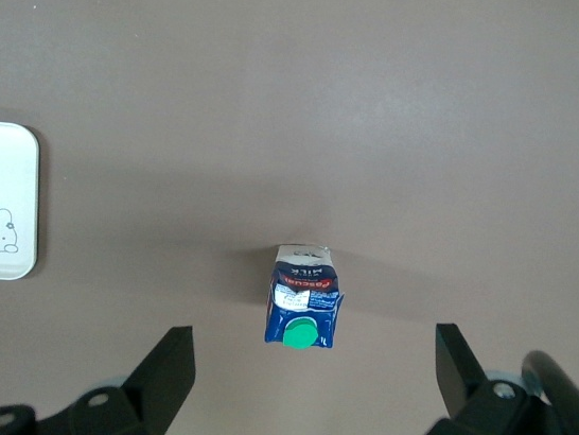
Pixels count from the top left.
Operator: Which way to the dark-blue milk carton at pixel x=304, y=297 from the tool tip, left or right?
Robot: left
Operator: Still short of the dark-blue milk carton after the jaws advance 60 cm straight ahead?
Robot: No
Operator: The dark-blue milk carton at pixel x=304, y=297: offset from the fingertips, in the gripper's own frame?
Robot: Left by 2.4 cm, down by 8.3 cm and forward by 23.6 cm
